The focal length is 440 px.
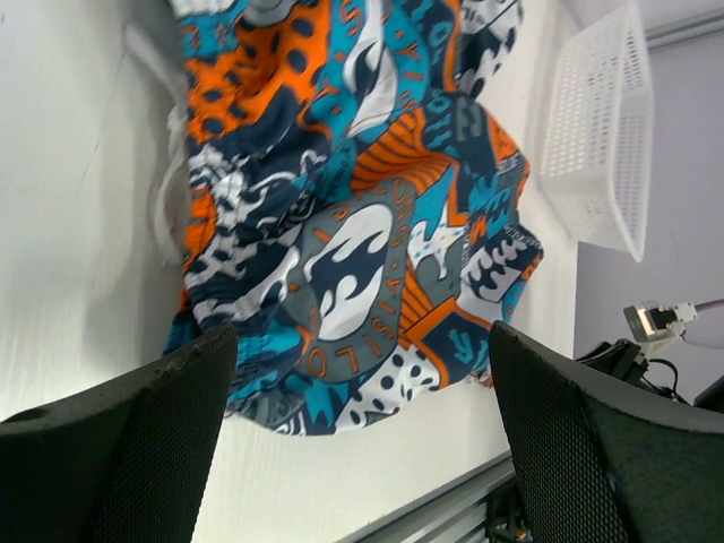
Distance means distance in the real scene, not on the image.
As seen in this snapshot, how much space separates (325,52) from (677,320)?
418 millimetres

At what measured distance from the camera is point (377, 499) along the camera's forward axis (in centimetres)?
37.5

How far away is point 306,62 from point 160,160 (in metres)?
0.089

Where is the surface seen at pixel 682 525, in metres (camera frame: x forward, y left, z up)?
(0.063, -0.044, -0.036)

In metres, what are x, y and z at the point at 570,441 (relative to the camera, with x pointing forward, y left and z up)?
(0.089, -0.040, -0.034)

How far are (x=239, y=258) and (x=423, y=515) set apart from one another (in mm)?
333

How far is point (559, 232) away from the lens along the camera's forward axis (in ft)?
2.333

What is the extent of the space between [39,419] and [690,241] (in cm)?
91.0

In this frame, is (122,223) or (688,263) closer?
(122,223)

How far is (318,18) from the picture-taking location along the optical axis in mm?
228

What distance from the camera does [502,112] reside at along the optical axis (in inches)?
21.45

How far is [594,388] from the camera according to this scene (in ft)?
0.291

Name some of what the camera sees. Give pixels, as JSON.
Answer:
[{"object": "white mesh basket", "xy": [600, 125]}]

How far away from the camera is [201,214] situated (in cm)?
21.7

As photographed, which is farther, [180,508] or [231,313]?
[231,313]

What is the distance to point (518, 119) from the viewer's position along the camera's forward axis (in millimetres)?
583

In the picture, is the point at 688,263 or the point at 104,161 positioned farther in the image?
the point at 688,263

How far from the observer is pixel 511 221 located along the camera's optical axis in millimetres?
549
